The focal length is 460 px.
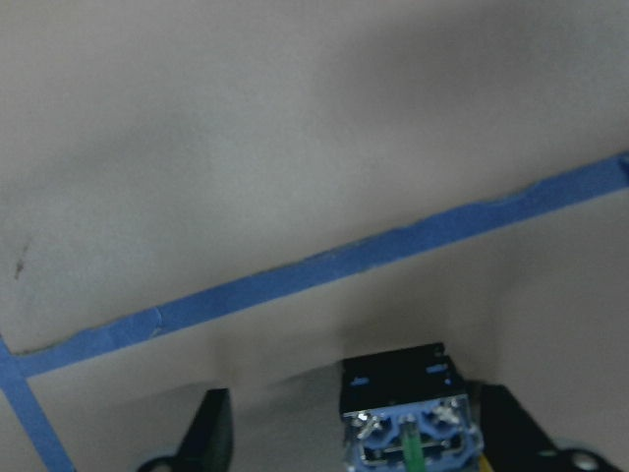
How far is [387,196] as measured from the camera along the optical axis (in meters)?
0.135

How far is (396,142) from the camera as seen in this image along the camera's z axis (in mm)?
131

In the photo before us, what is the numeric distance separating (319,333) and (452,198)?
5.9 cm

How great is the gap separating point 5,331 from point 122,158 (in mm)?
73

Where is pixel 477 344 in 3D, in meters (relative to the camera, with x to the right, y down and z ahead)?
(0.051, 0.034, 0.145)

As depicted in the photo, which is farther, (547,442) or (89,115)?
(89,115)

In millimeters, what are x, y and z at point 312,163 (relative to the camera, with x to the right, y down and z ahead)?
(-2, -22, 133)

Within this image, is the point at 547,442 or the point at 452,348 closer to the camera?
the point at 547,442

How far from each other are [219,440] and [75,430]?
6.3cm

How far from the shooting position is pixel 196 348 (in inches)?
5.88

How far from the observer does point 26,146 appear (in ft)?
0.446

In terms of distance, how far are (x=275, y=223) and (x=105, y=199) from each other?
52 millimetres

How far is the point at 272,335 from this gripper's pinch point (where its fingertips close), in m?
0.039

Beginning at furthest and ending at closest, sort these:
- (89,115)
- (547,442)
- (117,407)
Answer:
(117,407)
(89,115)
(547,442)

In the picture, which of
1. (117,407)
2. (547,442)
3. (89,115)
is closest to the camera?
(547,442)

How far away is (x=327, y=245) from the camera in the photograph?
0.139 m

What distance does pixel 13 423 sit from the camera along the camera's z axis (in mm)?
160

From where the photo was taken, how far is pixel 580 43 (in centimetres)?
12.3

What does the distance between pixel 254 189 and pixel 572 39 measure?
9.7cm

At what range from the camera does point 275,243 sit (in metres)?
0.140

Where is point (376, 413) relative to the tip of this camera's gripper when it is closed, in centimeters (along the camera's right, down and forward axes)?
(0.3, -1.2, -4.1)

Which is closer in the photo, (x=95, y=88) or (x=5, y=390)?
(x=95, y=88)

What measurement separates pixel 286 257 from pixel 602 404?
11.4cm

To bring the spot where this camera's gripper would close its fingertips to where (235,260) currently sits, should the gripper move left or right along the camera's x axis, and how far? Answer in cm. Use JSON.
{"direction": "left", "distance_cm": 3.8}

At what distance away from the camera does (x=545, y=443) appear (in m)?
0.111

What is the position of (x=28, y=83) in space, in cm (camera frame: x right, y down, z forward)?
(-8.4, -4.5, 13.2)
